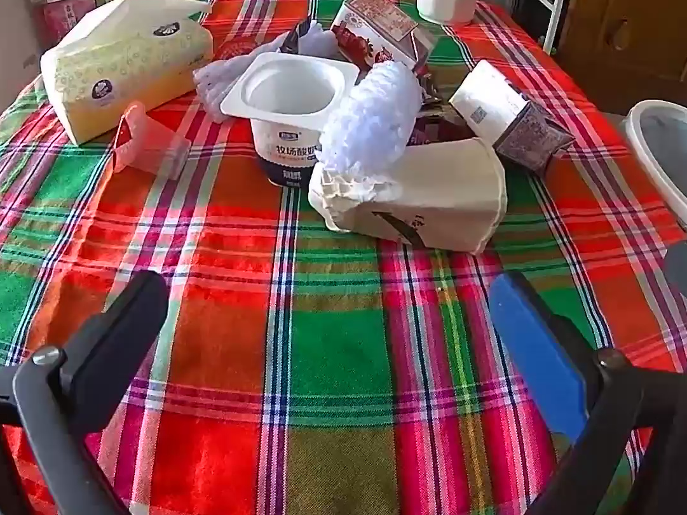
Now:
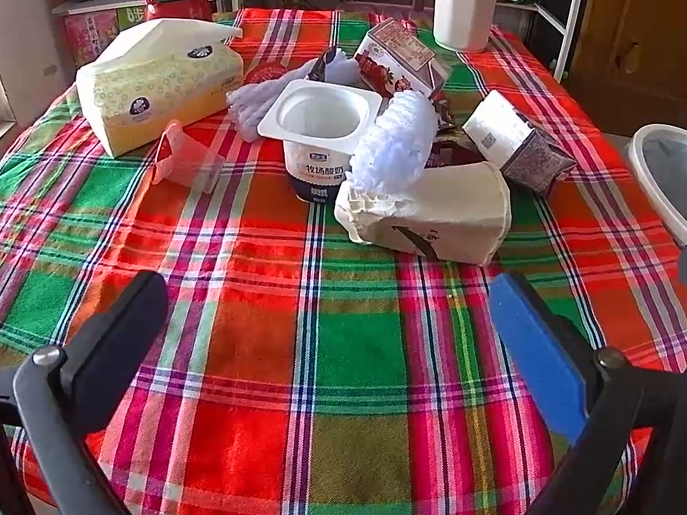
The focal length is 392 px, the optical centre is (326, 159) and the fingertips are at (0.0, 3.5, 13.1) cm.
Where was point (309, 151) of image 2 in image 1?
[279, 130]
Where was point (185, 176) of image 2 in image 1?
[149, 162]
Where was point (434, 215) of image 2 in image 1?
[419, 199]
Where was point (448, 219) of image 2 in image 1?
[435, 203]
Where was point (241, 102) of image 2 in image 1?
[209, 80]
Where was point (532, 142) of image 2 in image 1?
[527, 116]
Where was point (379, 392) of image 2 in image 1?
[360, 400]
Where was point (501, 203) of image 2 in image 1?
[494, 184]
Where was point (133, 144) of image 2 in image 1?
[97, 130]
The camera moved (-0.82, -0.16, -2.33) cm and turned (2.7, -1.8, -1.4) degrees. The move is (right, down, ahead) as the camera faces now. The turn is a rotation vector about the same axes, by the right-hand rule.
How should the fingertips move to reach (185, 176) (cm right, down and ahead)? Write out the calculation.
Same point in image 1: (149, 162)
Lens distortion: too large to triangulate
Estimated depth ≈ 25.6 cm
Right of the camera ≈ -9.7 cm
Down from the camera ≈ 1.2 cm
Offset = (right, down, depth) − fingertips = (-9.7, 1.2, 25.6) − (0.0, 3.5, 13.1) = (-9.7, -2.3, 12.5) cm
Between the fingers? no
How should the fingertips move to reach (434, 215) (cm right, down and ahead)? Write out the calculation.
Same point in image 1: (419, 199)
Lens distortion: small
With the camera's turn undone = (419, 199) rotated by (-2.7, 1.8, 1.4) degrees = (431, 221)
Parallax in y = 221 − 215 = 6 px, too small to triangulate
Estimated depth ≈ 18.7 cm
Right of the camera ≈ 5.3 cm
Down from the camera ≈ 2.8 cm
Offset = (right, down, depth) − fingertips = (5.3, 2.8, 18.7) − (0.0, 3.5, 13.1) = (5.3, -0.7, 5.6) cm
Between the fingers? no
